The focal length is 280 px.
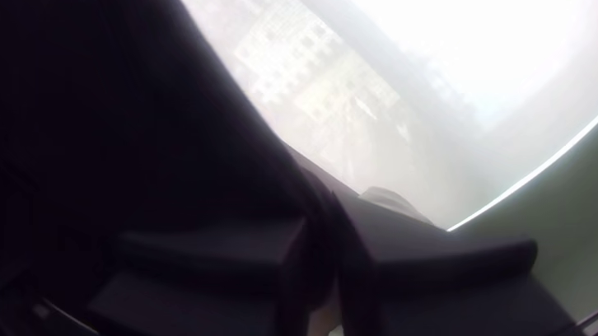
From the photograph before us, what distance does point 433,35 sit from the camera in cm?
43.4

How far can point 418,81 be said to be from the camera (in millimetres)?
495

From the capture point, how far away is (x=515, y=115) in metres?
0.50

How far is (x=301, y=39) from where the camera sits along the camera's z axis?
46.6 centimetres

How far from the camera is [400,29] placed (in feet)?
1.45

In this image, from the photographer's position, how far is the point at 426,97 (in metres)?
0.51

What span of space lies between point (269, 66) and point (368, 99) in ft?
0.67

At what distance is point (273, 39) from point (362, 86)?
19.2cm

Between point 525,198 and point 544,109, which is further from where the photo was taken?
point 525,198

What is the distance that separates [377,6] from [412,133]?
0.28 m

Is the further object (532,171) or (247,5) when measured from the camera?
(532,171)

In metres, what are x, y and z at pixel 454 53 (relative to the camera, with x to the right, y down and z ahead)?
(0.293, -0.209, 0.445)

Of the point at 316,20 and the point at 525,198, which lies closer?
the point at 316,20

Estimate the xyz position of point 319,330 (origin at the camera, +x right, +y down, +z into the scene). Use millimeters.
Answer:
(16, 171, 260)

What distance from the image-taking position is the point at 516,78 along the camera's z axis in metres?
0.44

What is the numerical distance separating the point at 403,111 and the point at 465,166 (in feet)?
0.76

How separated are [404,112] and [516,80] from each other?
0.26m

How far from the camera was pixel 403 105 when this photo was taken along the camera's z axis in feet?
1.74

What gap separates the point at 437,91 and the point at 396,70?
9.7 centimetres

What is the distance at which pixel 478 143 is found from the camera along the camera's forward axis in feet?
1.82

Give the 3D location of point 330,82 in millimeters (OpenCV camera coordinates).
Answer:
(59, -160, 513)
